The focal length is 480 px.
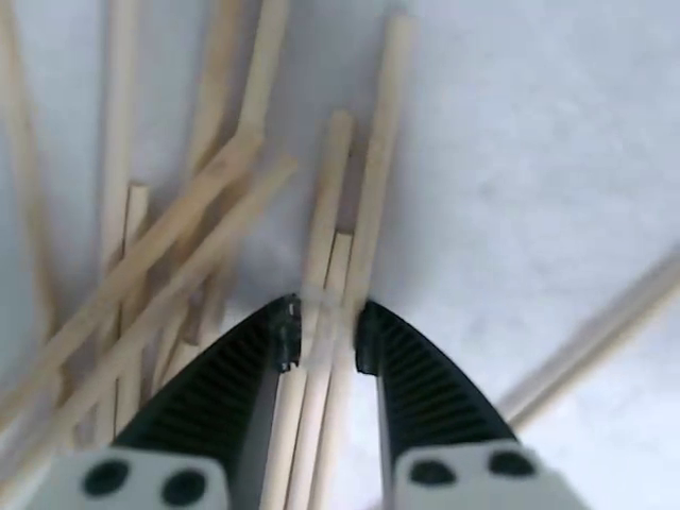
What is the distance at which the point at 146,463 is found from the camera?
0.245ft

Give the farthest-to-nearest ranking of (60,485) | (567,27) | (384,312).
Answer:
(384,312) → (567,27) → (60,485)

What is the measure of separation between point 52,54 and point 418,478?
0.12m

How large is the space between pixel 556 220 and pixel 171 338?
10.9 centimetres

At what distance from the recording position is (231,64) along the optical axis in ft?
0.37

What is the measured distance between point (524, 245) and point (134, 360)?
11.3cm

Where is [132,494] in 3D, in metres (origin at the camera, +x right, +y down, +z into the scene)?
(-0.031, 0.034, 0.069)

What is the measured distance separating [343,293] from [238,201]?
1.46 inches

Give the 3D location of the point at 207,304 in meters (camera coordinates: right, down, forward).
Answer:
(-0.040, 0.014, 0.134)

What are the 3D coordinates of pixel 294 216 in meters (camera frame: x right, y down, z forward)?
(-0.014, -0.010, 0.124)

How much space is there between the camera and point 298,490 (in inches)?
6.12

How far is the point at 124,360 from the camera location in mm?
138

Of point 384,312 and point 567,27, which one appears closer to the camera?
point 567,27

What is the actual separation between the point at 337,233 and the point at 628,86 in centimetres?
7.5

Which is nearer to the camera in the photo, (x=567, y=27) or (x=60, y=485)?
(x=60, y=485)

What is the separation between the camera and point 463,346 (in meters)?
0.13

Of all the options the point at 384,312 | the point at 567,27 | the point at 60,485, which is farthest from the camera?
the point at 384,312

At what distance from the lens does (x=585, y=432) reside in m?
0.14

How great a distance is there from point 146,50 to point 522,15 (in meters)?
0.09

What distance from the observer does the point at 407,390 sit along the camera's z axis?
99 mm

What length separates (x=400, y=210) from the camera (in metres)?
0.12

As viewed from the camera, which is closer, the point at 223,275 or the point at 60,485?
the point at 60,485

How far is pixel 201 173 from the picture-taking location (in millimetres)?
119
